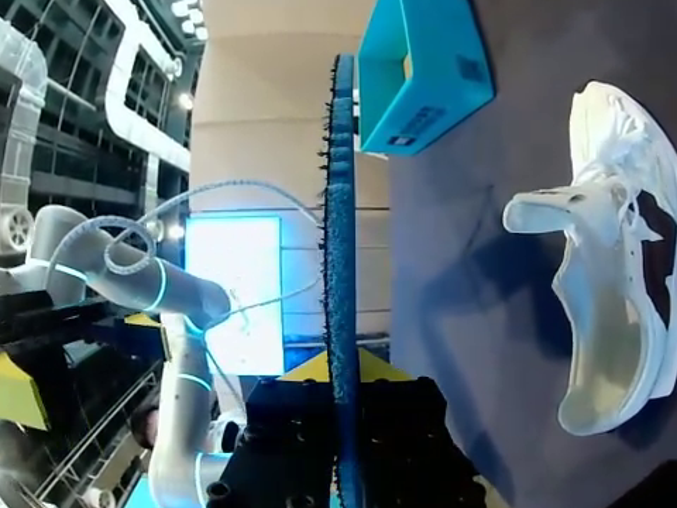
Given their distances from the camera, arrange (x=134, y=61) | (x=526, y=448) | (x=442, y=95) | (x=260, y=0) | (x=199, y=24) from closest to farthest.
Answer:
(x=526, y=448), (x=442, y=95), (x=260, y=0), (x=134, y=61), (x=199, y=24)

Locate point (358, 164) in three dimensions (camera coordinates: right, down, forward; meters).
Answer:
(0.144, -0.635, 2.041)

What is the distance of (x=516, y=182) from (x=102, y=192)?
5.942m

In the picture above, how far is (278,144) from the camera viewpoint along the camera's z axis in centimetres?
195.0

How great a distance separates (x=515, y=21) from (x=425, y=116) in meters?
0.240

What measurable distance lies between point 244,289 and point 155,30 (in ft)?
19.076

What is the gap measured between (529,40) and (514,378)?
0.475 meters

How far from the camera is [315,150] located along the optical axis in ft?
6.516

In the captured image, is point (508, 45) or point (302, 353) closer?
point (508, 45)

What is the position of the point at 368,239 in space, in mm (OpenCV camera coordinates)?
(216, -105, 2109)

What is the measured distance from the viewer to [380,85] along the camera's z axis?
69.1 cm

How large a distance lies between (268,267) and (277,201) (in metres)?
0.464

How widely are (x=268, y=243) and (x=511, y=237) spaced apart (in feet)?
5.326

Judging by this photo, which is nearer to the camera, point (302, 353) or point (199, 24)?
point (302, 353)

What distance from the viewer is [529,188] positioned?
1.058ft

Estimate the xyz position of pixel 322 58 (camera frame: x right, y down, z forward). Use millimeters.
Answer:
(-136, -1494, 1924)

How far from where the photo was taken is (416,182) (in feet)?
2.340

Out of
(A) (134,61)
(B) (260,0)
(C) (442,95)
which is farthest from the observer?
(A) (134,61)

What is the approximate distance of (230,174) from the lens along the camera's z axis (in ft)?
6.323

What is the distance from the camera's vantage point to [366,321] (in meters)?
2.142

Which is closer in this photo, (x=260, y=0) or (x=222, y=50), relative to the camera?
(x=260, y=0)

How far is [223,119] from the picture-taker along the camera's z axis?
1.880 metres

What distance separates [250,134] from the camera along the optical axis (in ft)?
6.288
